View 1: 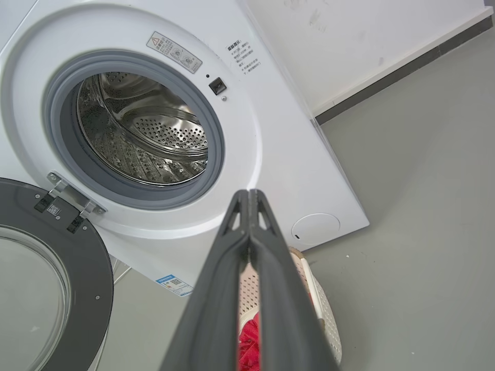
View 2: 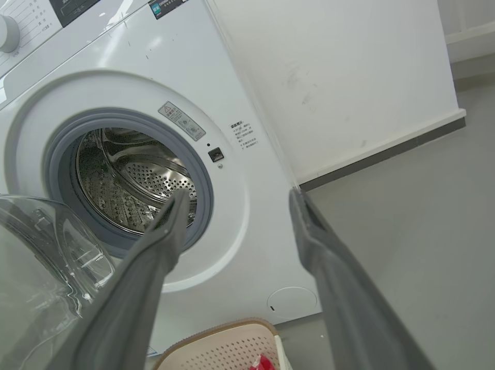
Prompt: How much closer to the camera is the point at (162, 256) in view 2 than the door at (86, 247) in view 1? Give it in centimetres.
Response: 46.0cm

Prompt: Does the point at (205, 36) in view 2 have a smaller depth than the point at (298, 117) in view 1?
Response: yes

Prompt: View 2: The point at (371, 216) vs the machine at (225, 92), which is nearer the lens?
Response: the machine at (225, 92)

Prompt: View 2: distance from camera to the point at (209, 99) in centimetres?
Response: 39.6cm

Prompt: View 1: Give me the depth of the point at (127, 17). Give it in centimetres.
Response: 35.4cm

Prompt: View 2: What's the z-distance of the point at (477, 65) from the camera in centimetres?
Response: 124.9cm

